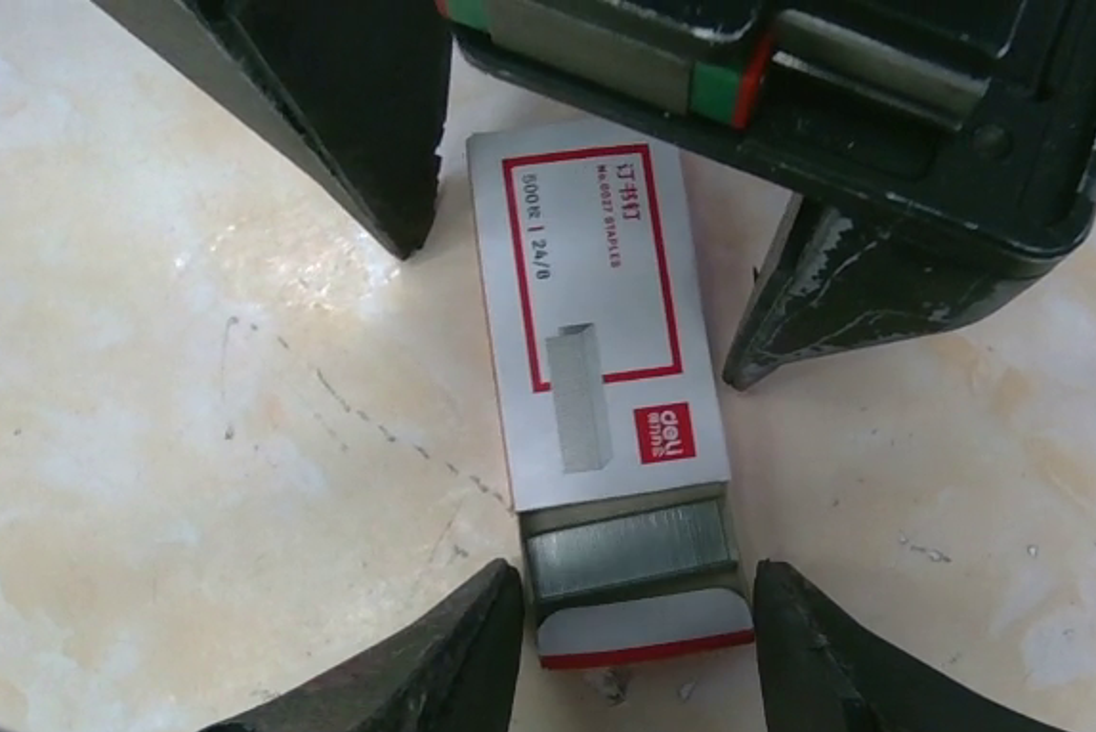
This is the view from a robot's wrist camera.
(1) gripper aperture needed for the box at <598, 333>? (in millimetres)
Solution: 38 millimetres
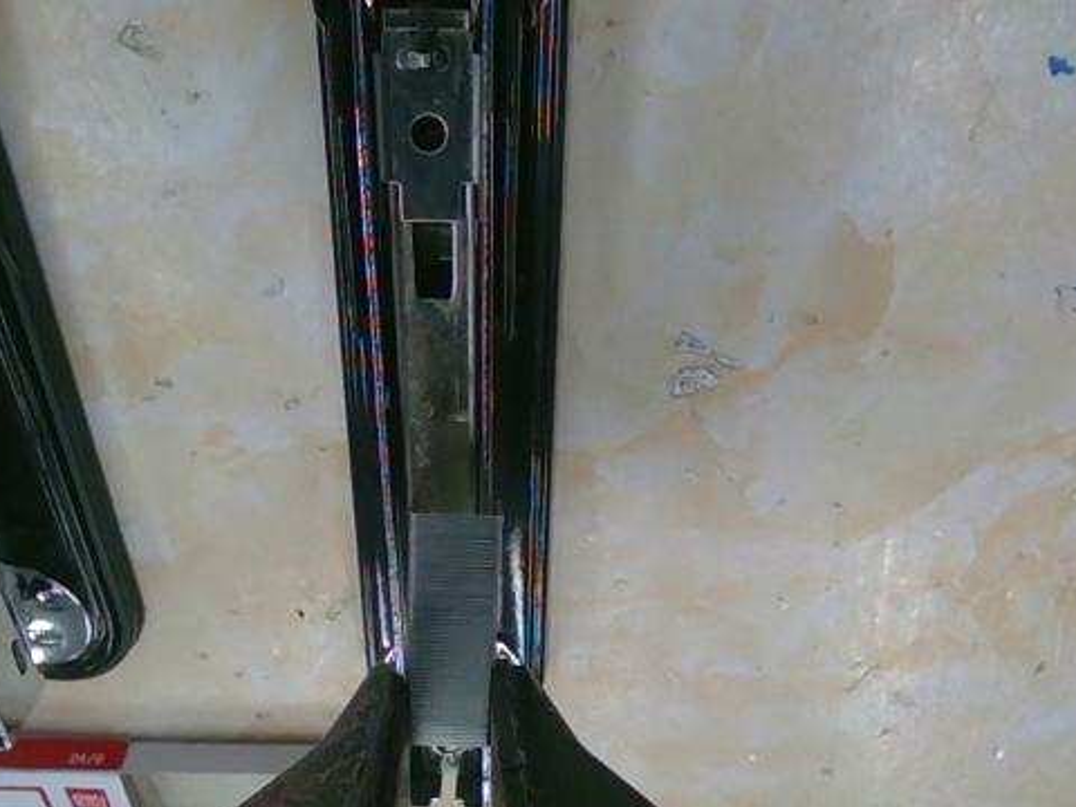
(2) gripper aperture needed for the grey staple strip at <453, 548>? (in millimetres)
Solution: 12 millimetres
